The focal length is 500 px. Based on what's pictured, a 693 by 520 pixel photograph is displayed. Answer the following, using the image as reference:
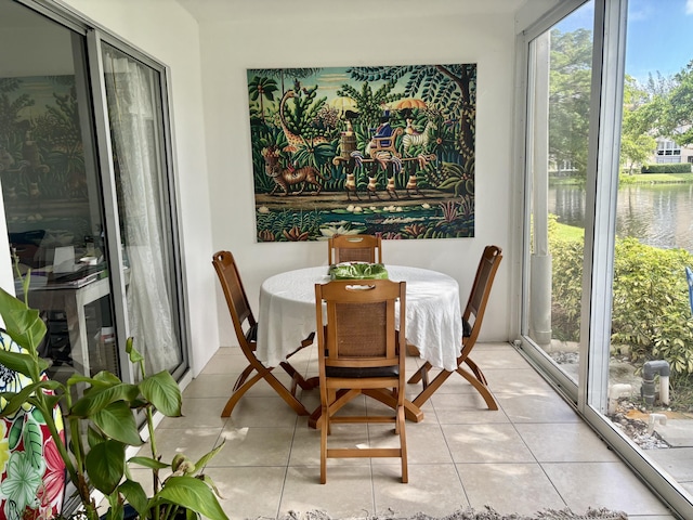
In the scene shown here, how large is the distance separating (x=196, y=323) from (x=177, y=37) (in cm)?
206

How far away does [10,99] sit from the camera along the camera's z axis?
1906mm

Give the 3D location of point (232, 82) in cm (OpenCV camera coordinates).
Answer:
(-92, -143, 402)

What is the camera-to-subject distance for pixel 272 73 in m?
4.00

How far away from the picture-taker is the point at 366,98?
13.2 ft

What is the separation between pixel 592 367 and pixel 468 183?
1.81 m

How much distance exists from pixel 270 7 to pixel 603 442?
3520 mm

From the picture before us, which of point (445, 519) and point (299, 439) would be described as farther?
point (299, 439)

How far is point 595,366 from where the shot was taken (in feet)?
9.36

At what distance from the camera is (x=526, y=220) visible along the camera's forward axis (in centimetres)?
403

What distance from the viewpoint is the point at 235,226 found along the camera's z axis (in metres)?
4.21

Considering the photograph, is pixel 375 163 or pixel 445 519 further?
pixel 375 163

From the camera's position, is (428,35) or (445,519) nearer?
(445,519)

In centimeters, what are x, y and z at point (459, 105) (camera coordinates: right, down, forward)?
(91, -124, 402)

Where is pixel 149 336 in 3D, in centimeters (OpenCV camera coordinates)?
(-119, 46, 303)

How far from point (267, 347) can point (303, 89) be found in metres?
2.22

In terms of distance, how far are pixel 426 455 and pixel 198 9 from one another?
3365 mm

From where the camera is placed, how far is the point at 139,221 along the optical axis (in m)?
2.92

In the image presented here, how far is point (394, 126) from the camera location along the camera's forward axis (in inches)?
160

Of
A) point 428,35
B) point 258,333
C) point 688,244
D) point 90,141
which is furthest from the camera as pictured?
point 428,35

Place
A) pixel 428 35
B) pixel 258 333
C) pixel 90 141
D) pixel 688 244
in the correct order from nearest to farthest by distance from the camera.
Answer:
pixel 688 244 → pixel 90 141 → pixel 258 333 → pixel 428 35

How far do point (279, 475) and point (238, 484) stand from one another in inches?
8.0

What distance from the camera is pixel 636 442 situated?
8.14 ft
